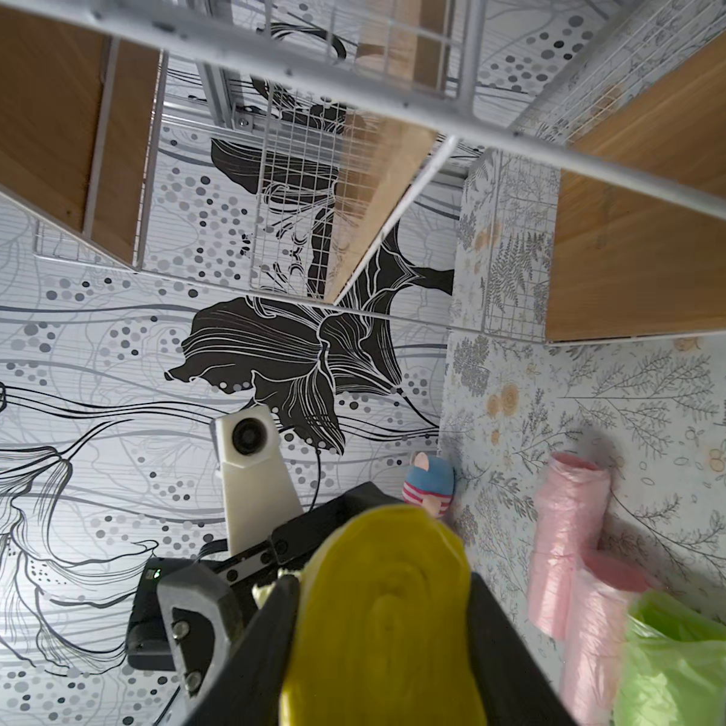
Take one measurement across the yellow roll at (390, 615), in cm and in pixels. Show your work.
Real size ≈ 3.3 cm
Edges: (298, 615), (465, 615)
Size in pixels = 465 − 298 = 167 px
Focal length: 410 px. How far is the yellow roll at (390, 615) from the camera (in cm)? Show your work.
Distance = focal length × real size ÷ size in pixels = 410 × 3.3 ÷ 167 = 8.1 cm
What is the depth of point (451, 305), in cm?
78.3
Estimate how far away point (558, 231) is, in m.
0.423
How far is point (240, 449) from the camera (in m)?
0.251
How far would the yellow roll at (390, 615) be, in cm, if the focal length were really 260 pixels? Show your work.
Distance = focal length × real size ÷ size in pixels = 260 × 3.3 ÷ 167 = 5.1 cm
